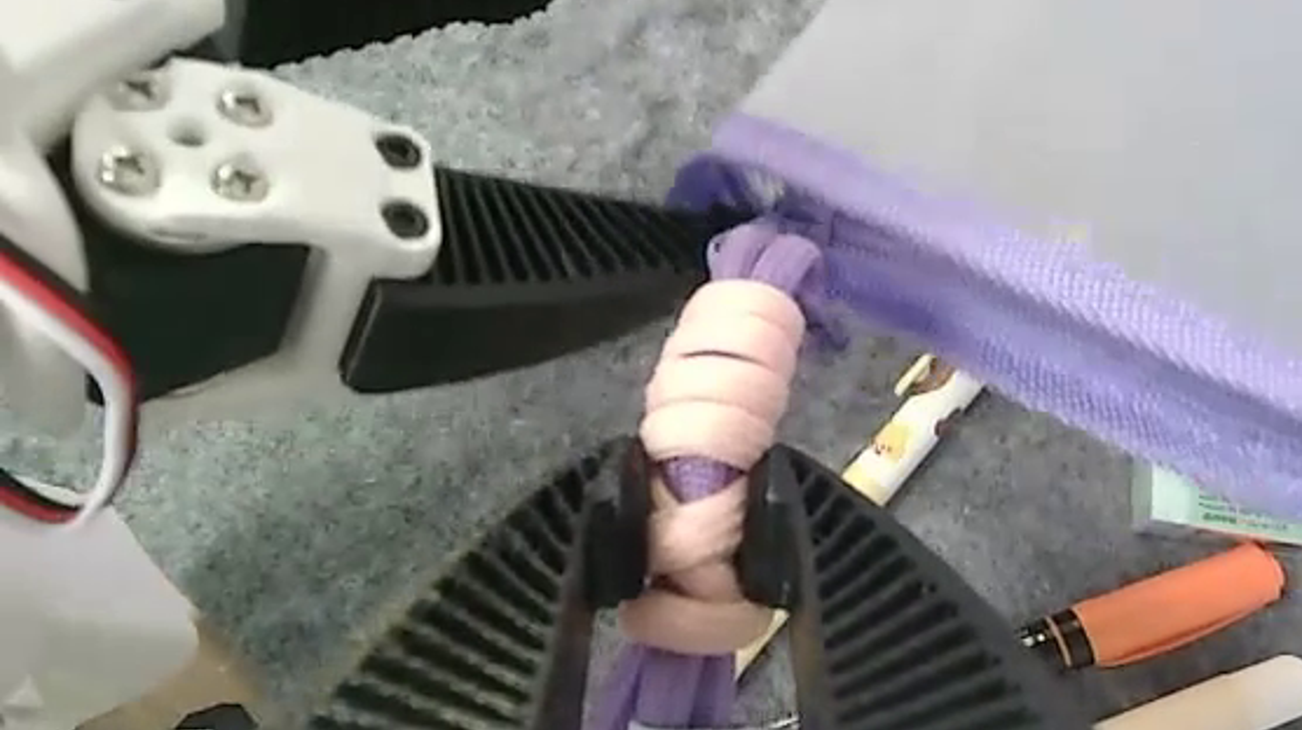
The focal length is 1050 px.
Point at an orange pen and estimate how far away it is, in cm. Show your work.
Location: (1157, 614)
Endpoints: (1143, 581), (1168, 652)
Size in pixels = sqrt((1168 - 1143)^2 + (652 - 581)^2) = 75 px
True size: about 1.5 cm
Depth = focal length * true size / size in pixels = 1050 * 1.5 / 75 = 21.0 cm
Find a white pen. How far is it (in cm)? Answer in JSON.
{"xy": [933, 387], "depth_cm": 22.7}
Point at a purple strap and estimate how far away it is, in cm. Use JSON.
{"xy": [659, 686], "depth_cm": 12.6}
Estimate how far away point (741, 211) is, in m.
0.17
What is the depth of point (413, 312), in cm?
12.8
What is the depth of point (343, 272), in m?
0.12
